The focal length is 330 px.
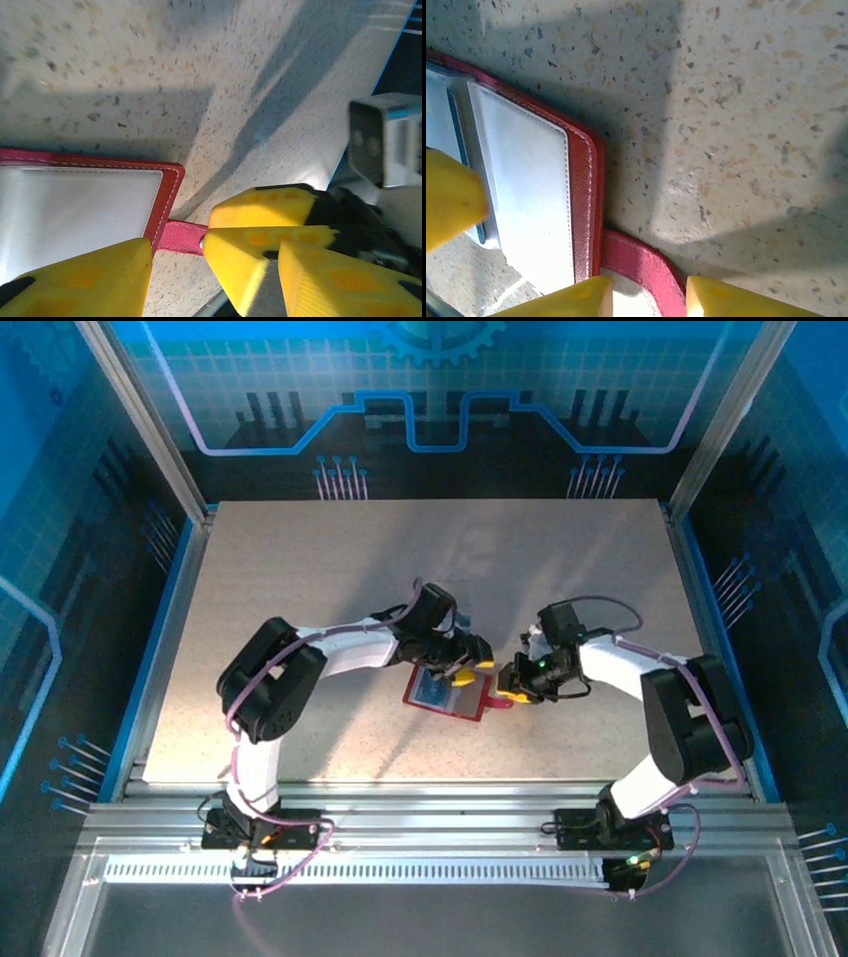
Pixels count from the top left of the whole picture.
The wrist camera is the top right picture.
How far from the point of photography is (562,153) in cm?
10.9

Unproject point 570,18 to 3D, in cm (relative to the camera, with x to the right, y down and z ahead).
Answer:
(-2.0, -4.1, 10.0)

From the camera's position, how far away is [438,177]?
0.341ft

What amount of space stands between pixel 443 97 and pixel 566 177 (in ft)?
0.231

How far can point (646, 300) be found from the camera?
130 millimetres

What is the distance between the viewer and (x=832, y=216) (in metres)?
0.074

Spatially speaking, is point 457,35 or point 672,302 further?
point 457,35

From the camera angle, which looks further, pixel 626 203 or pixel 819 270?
pixel 626 203

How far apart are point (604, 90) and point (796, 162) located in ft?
0.190

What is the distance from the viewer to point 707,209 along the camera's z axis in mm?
95

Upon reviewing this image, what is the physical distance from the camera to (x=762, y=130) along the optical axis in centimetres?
7.7

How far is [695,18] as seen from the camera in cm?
7.7

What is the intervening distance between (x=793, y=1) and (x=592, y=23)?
0.176 ft

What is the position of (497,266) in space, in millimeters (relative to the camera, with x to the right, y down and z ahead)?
(-91, 70, 215)

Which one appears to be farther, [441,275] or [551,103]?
[441,275]

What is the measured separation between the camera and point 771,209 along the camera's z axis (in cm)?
8.3

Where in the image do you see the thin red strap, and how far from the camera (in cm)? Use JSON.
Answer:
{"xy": [645, 269], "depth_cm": 12.0}

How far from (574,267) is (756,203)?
7.8 centimetres

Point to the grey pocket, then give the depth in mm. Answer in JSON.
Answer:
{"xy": [533, 200], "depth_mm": 132}
